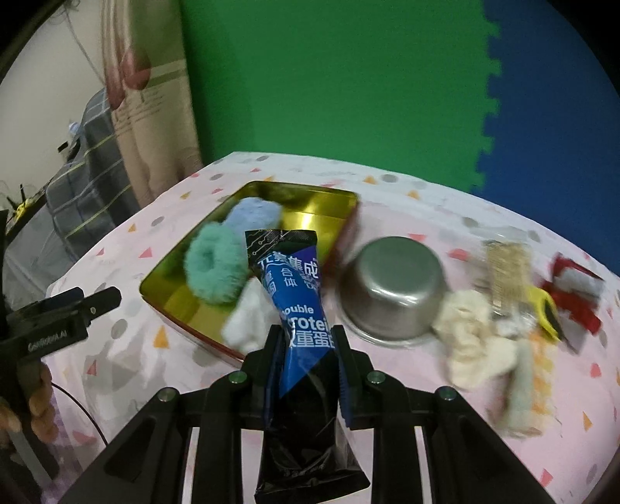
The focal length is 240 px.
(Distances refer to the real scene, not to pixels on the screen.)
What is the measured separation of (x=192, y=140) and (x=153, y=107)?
19.2cm

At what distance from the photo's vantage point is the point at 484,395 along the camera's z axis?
146 mm

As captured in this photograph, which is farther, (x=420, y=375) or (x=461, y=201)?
(x=461, y=201)

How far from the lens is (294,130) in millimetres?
491

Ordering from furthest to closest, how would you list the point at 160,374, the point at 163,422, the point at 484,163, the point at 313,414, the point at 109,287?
the point at 484,163, the point at 160,374, the point at 109,287, the point at 313,414, the point at 163,422

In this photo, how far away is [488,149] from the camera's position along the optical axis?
0.946 ft

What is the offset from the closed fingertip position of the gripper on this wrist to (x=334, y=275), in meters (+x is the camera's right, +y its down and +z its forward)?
(0.029, -0.028, 0.124)

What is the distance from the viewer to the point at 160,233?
36.7 cm

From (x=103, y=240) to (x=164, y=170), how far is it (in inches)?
9.95

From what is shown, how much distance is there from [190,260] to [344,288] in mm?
162

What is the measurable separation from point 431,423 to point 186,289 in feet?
0.927

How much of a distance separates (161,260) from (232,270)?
0.092 meters

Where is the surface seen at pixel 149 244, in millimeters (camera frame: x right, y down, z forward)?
(-268, -39, 347)

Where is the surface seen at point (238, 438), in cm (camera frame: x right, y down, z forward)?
(-1.9, 4.8, 5.3)

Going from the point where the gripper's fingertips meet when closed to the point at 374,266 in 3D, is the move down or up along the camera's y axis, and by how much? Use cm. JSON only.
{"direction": "up", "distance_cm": 3.7}

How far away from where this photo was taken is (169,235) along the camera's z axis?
1.173 ft

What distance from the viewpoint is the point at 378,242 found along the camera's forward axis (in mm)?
233

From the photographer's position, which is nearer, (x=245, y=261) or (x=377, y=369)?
(x=377, y=369)

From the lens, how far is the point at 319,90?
393mm

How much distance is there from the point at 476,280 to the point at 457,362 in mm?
116

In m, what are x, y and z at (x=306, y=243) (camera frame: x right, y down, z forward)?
(0.001, -0.016, 0.159)

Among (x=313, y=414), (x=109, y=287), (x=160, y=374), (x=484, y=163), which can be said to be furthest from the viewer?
(x=484, y=163)

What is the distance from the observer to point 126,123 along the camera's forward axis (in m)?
0.395

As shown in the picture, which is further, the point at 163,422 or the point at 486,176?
the point at 486,176

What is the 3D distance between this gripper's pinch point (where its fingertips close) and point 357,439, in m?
0.102

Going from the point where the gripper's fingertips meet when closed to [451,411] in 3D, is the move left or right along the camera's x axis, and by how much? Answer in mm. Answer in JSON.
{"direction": "right", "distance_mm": 45}

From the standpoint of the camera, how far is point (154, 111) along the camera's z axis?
41.4 centimetres
